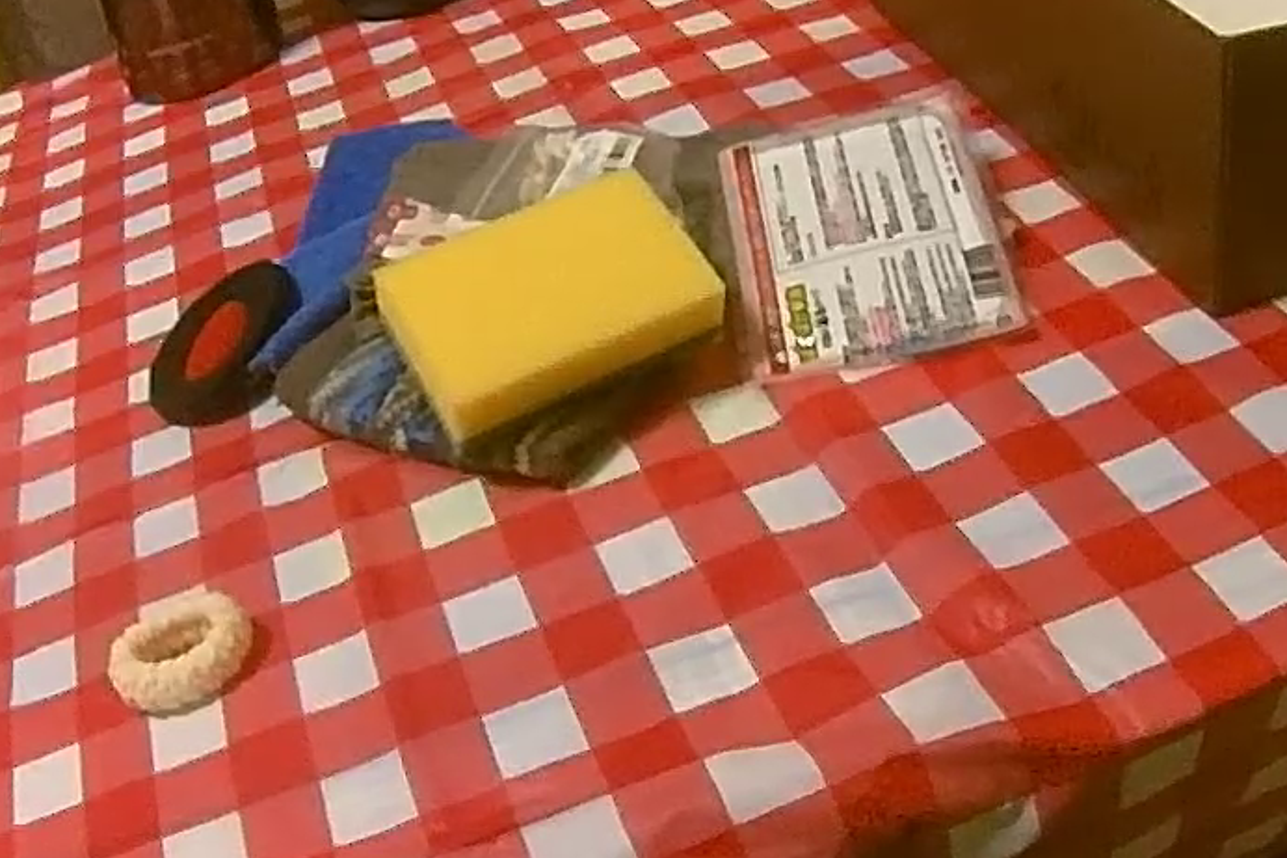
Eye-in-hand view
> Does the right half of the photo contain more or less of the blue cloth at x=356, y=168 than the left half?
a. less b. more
a
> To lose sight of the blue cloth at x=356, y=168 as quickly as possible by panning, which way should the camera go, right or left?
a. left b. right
b
